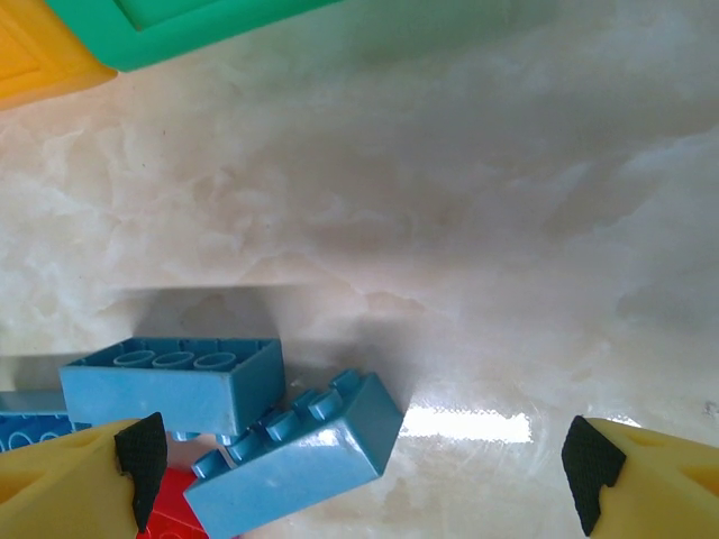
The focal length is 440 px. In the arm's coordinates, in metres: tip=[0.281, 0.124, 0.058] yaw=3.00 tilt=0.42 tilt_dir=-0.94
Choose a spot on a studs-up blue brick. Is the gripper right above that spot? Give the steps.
Studs-up blue brick: pixel (308, 454)
Where the gripper would land: (408, 361)
Error right in the image ≈ -0.022 m
Error up in the image ≈ -0.017 m
Image right, in the arm's axes = (cos(yaw), sin(yaw)) = (cos(3.00), sin(3.00)) = (-0.990, 0.141)
Image up, in the arm's axes = (-sin(yaw), cos(yaw)) = (-0.141, -0.990)
Move = error right × image right + error up × image up = -0.022 × (-0.990, 0.141) + (-0.017) × (-0.141, -0.990) = (0.024, 0.014) m
Target = tip + move = (0.281, 0.124) + (0.024, 0.014) = (0.305, 0.138) m
Distance to move = √(0.024² + 0.014²) = 0.028 m
Lined up (within 0.02 m)? 0.028 ≥ 0.02, so no
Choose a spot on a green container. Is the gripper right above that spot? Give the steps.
Green container: pixel (130, 34)
Where the gripper would land: (408, 361)
Error right in the image ≈ -0.063 m
Error up in the image ≈ 0.092 m
Image right, in the arm's axes = (cos(yaw), sin(yaw)) = (cos(3.00), sin(3.00)) = (-0.990, 0.141)
Image up, in the arm's axes = (-sin(yaw), cos(yaw)) = (-0.141, -0.990)
Move = error right × image right + error up × image up = -0.063 × (-0.990, 0.141) + 0.092 × (-0.141, -0.990) = (0.049, -0.100) m
Target = tip + move = (0.281, 0.124) + (0.049, -0.100) = (0.330, 0.024) m
Distance to move = √(0.049² + (-0.100)²) = 0.111 m
Lined up (within 0.02 m)? 0.111 ≥ 0.02, so no
